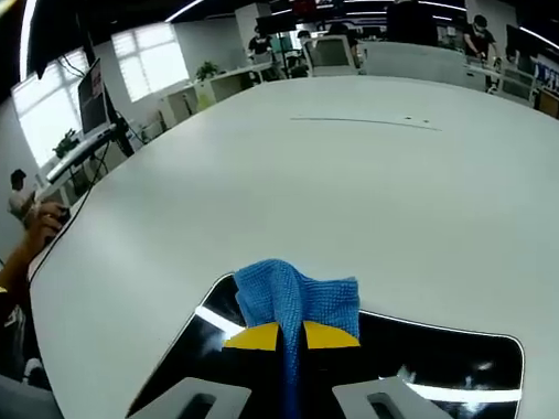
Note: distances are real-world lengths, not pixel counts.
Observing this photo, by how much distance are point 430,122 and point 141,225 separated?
0.490 meters

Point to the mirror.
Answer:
(442, 360)

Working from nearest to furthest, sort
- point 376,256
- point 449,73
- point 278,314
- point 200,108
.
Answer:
point 278,314 → point 376,256 → point 449,73 → point 200,108

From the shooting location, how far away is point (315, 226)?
199 millimetres

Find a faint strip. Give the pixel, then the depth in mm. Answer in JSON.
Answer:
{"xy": [358, 120], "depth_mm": 383}

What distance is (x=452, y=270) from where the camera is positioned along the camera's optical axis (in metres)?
0.130

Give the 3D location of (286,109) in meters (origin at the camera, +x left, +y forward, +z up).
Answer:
(-0.016, 0.522, 0.240)

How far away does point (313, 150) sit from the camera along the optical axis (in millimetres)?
314

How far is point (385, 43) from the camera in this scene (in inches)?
28.90

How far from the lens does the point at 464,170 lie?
8.42 inches

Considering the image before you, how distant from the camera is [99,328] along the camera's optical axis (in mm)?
149

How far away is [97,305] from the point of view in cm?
17.1

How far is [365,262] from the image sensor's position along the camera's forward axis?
158mm

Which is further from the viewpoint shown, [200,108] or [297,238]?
[200,108]

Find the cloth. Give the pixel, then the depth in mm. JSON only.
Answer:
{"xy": [298, 293], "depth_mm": 113}

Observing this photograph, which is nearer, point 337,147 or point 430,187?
point 430,187

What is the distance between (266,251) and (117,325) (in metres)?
0.155

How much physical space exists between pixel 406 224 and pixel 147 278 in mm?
241

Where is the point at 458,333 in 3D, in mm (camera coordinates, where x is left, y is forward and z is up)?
(-107, 92, -72)

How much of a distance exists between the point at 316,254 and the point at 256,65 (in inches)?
170.69
